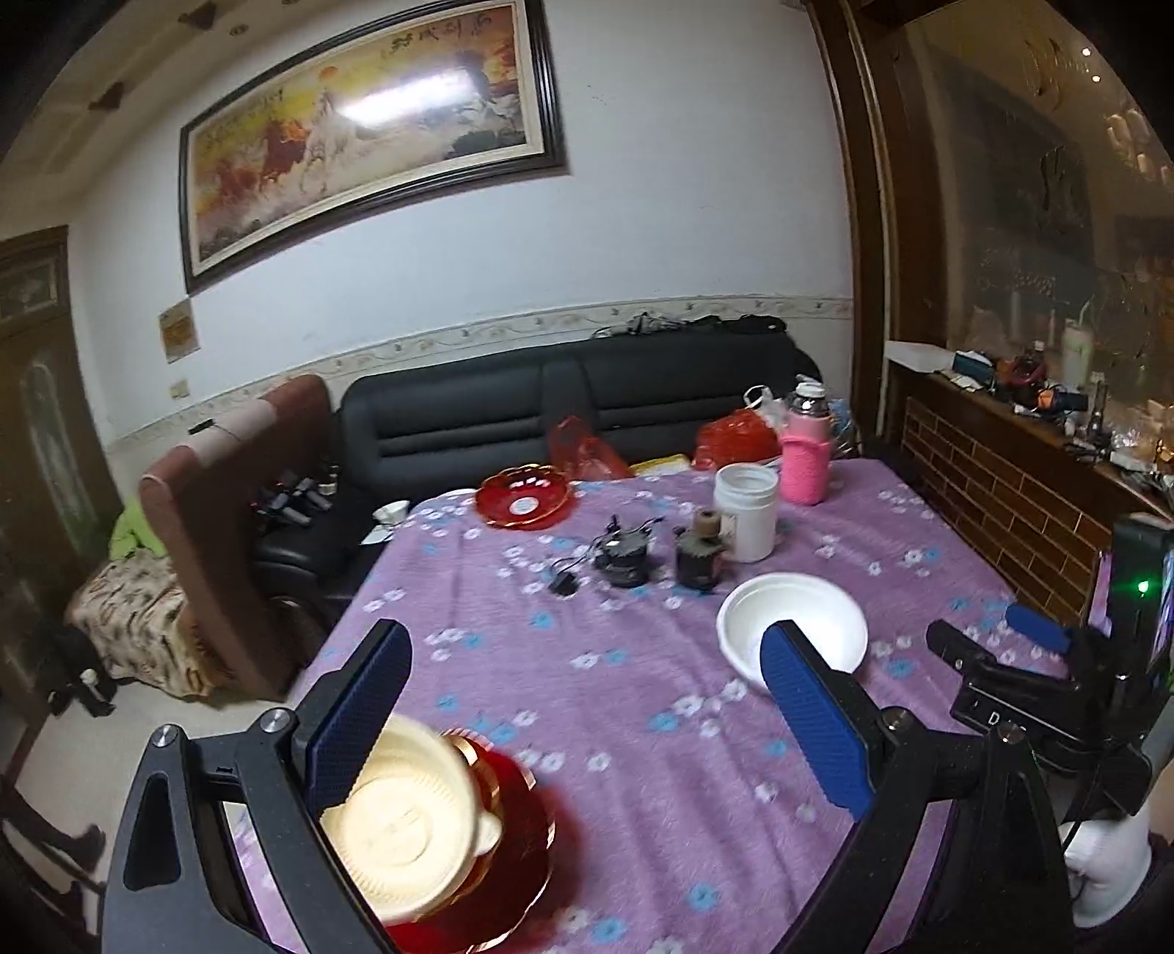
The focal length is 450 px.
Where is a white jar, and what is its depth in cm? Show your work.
Location: (743, 488)
Endpoints: (741, 562), (747, 464)
Size in the image = sqrt((747 - 741)**2 + (562 - 464)**2) = 98 px
Actual size ~ 12.8 cm
Depth = focal length * actual size / size in the image = 450 * 12.8 / 98 = 58.8 cm
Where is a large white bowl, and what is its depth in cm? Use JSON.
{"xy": [829, 617], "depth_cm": 41.1}
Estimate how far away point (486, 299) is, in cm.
162.7
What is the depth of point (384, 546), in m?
1.36
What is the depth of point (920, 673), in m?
0.35
